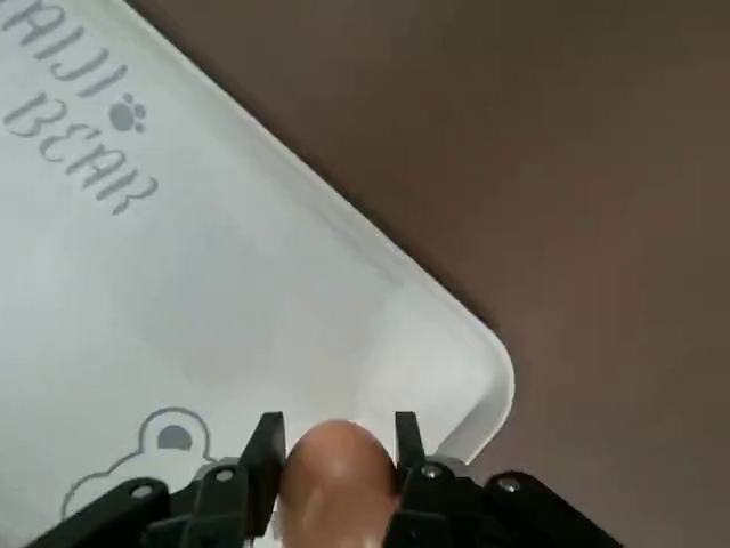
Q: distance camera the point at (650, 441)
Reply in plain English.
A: Close to 214 mm.
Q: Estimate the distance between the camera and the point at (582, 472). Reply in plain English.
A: It's 213 mm away.
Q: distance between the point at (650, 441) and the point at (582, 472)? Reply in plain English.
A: It comes to 37 mm.
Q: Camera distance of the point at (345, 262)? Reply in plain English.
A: Roughly 199 mm.
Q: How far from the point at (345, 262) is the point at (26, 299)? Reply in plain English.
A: About 140 mm apart.
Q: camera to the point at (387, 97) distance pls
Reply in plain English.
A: About 198 mm from the camera.
